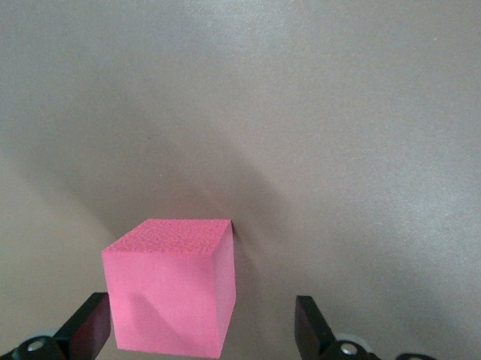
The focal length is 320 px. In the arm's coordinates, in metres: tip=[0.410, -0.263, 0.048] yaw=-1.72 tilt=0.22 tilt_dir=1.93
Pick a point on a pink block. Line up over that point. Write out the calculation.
Pink block: pixel (170, 269)
Going straight down, the gripper lands at: (203, 311)
Gap right in the image: about -0.016 m
Gap up in the image: about 0.024 m
Image right, in the arm's axes = (cos(yaw), sin(yaw)) = (cos(-1.72), sin(-1.72)) = (-0.149, -0.989)
Image up, in the arm's axes = (-sin(yaw), cos(yaw)) = (0.989, -0.149)
Move = gap right * image right + gap up * image up = -0.016 * (-0.149, -0.989) + 0.024 * (0.989, -0.149) = (0.026, 0.012) m
Goal = tip + move = (0.410, -0.263) + (0.026, 0.012) = (0.436, -0.251) m
Length of the move = sqrt(0.026^2 + 0.012^2) = 0.029 m
Lined up before moving (within 0.02 m)? 0.029 >= 0.02, so no
